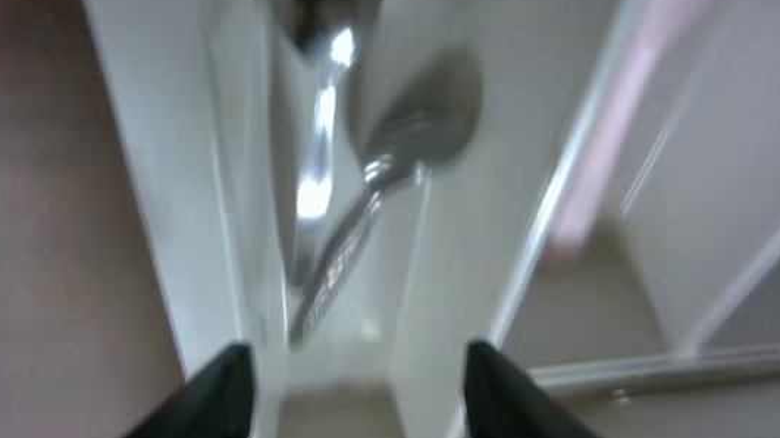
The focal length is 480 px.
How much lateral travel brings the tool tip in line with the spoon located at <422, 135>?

right by 0.7in

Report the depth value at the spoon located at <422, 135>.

approx. 5.8in

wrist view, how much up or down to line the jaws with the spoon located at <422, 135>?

up by 1.0in

